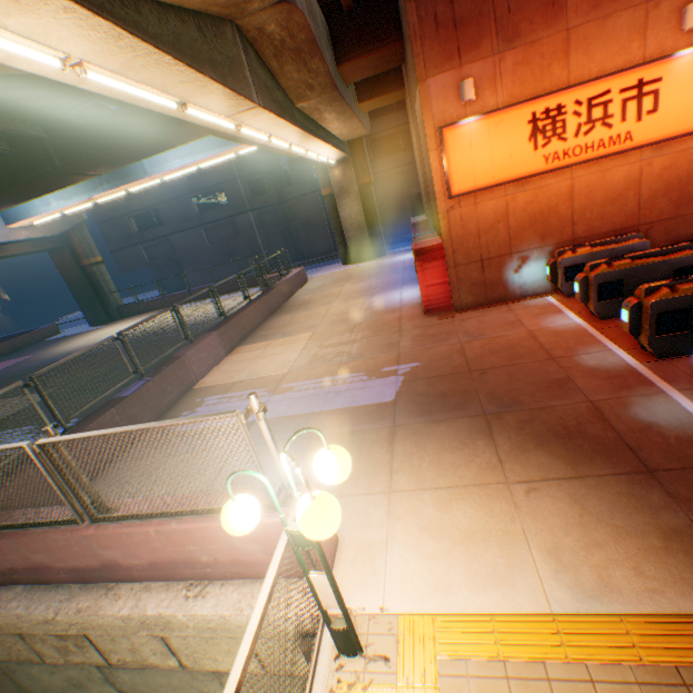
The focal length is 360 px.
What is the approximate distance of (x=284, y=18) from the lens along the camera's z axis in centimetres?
789

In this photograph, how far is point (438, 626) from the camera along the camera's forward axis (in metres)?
3.14

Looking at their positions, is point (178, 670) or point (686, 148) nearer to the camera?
point (178, 670)

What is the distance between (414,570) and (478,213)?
8.61 m

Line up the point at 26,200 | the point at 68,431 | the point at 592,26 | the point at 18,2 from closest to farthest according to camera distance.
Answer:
the point at 18,2, the point at 68,431, the point at 592,26, the point at 26,200

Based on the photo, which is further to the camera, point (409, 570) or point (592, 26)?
point (592, 26)

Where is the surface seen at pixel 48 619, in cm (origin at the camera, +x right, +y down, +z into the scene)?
(-365, 334, 438)

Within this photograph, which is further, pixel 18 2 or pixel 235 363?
pixel 235 363

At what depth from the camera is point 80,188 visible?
792 inches

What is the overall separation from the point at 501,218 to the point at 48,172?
17.2 metres

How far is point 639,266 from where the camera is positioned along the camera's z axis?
708 centimetres

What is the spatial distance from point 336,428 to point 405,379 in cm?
192

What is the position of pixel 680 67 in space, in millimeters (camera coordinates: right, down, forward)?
(7051, -5895, 7483)

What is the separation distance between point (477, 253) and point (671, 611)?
27.6ft

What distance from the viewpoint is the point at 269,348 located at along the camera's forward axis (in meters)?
11.8

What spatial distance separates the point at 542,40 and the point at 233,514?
10.8 metres

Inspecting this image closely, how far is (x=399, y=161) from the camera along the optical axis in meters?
30.9

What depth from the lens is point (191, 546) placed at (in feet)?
13.0

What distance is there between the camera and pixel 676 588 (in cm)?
295

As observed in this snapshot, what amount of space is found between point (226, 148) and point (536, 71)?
1490 centimetres

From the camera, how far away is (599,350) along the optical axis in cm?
656

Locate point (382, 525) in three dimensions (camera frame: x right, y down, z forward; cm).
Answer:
(43, 217, 430)

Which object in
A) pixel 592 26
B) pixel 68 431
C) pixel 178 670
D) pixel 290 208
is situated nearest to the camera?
pixel 178 670
